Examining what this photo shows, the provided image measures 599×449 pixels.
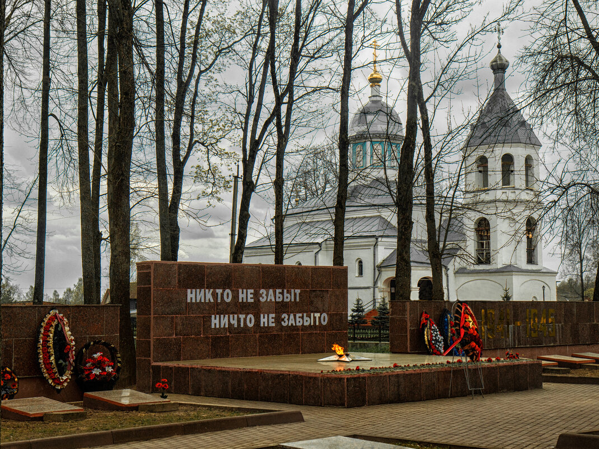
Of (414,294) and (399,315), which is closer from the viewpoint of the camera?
(399,315)

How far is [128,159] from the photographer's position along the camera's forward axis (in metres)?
13.5

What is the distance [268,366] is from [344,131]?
27.8ft

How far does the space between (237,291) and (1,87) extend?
9.51 meters

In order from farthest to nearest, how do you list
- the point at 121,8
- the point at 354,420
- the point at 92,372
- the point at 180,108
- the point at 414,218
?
1. the point at 414,218
2. the point at 180,108
3. the point at 121,8
4. the point at 92,372
5. the point at 354,420

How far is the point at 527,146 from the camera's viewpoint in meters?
44.3

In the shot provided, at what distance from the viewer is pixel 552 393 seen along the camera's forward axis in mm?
11960

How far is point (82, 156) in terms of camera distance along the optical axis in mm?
17206

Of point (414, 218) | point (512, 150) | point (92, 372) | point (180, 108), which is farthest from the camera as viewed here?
point (414, 218)

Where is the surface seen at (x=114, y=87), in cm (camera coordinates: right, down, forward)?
(-394, -291, 1501)

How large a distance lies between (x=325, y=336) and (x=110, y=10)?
811 centimetres

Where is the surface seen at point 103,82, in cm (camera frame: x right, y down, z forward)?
(-434, -315, 1562)

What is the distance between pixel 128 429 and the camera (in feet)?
24.9

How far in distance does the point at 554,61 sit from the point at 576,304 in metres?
8.46

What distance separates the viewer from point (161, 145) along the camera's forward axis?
18.0 meters

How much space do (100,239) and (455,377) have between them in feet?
32.9

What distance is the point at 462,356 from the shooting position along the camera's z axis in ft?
44.8

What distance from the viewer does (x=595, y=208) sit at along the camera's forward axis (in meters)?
16.8

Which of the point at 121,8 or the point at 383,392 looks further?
the point at 121,8

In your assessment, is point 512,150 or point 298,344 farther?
point 512,150

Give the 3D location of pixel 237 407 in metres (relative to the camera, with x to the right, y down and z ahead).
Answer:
(-0.83, 2.45, 9.38)

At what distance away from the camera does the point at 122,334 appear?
43.0 feet

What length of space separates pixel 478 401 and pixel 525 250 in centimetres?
4094
